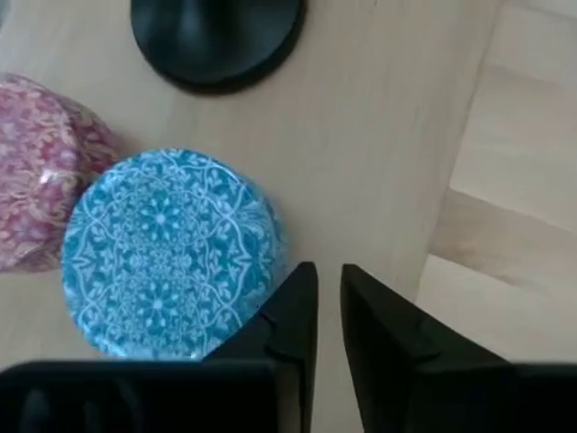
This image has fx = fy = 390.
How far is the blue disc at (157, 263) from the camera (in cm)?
9.6
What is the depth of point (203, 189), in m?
0.096
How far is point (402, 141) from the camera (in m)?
0.135
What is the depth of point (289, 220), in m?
0.138
